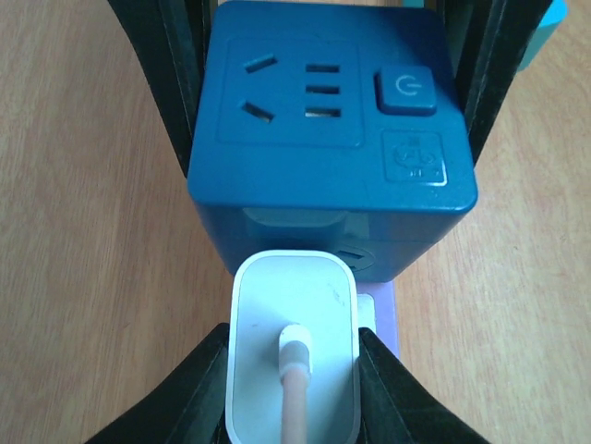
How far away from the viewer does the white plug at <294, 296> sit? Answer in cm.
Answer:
Its depth is about 7.9 cm.
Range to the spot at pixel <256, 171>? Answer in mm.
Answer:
About 71 mm.
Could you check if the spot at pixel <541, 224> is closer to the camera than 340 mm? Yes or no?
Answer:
Yes
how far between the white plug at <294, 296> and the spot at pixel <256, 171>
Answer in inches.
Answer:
Around 1.1 in, point to point.
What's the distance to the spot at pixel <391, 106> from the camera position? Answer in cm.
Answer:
7.7 cm or so.
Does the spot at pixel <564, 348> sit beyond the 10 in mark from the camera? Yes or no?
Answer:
No
